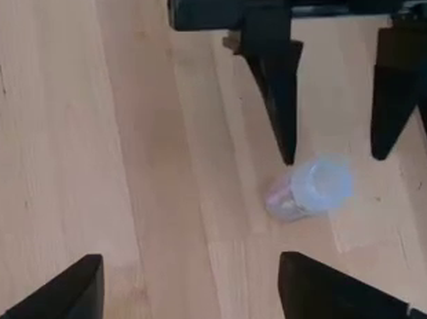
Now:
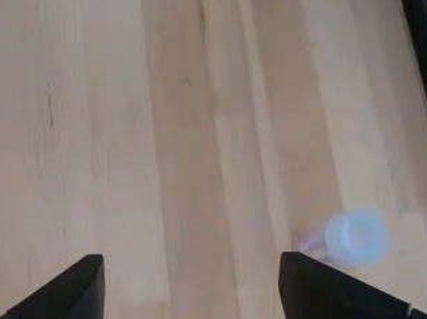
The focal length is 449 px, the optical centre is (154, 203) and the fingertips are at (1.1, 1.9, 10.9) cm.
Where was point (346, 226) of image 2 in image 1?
[316, 175]
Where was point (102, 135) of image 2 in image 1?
[58, 99]
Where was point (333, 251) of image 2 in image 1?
[303, 201]
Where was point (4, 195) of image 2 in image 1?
out of view
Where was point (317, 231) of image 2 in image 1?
[286, 184]
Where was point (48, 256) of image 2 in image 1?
[12, 229]
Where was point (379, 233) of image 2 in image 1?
[346, 179]
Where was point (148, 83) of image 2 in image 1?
[102, 40]
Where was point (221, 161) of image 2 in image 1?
[184, 117]
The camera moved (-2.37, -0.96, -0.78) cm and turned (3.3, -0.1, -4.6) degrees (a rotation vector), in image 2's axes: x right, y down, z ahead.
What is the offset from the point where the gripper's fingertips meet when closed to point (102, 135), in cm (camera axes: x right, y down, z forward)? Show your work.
In image 1: (58, 99)
Lens distortion: small
Corrected for the turn = (58, 99) rotated by (-3.3, 0.1, 4.6) degrees = (67, 119)
Disparity in x = 67 − 102 = -35 px
Pixels from centre = 67 − 154 = -87 px
Depth = (focal length × move right − pixels from centre × move ahead) / disparity = (449 × (-2.37) − (-87) × (-0.78)) / (-35) = (-1064.13 − 67.86) / (-35) = -1131.99 / (-35) = 32.3 cm
Right of the camera = (x − centre x) × depth / focal length = (102 − 154) × 32.3 / 449 = -3.7 cm
Down from the camera = (y − centre y) × depth / focal length = (135 − 203) × 32.3 / 449 = -4.9 cm
Offset = (right, down, depth) − fingertips = (-3.7, -4.9, 32.3) − (1.1, 1.9, 10.9) = (-4.8, -6.8, 21.4) cm
Would the fingertips close on that exact spot? no
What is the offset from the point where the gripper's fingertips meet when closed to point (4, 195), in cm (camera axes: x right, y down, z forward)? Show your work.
In image 1: out of view, so can't triangulate
Estimated depth ≈ 30.6 cm
Right of the camera = (x − centre x) × depth / focal length = (4 − 154) × 30.6 / 449 = -10.2 cm
Down from the camera = (y − centre y) × depth / focal length = (195 − 203) × 30.6 / 449 = -0.5 cm
Offset = (right, down, depth) − fingertips = (-10.2, -0.5, 30.6) − (1.1, 1.9, 10.9) = (-11.3, -2.4, 19.7) cm
Would the fingertips close on that exact spot? no
